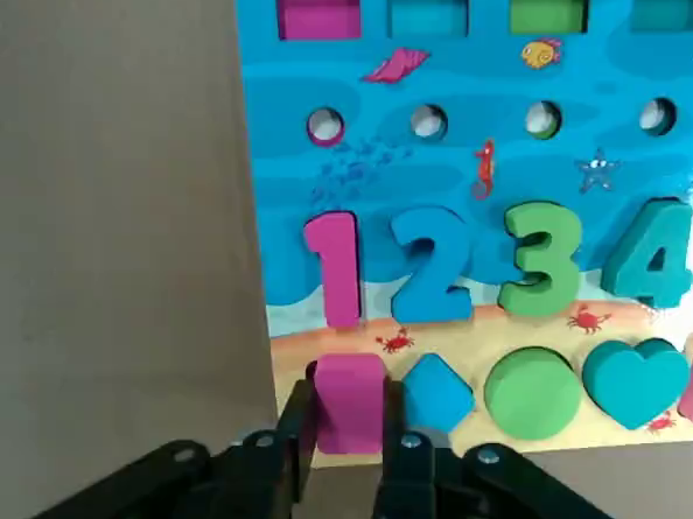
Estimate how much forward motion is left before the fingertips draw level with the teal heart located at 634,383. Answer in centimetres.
1.3 centimetres.

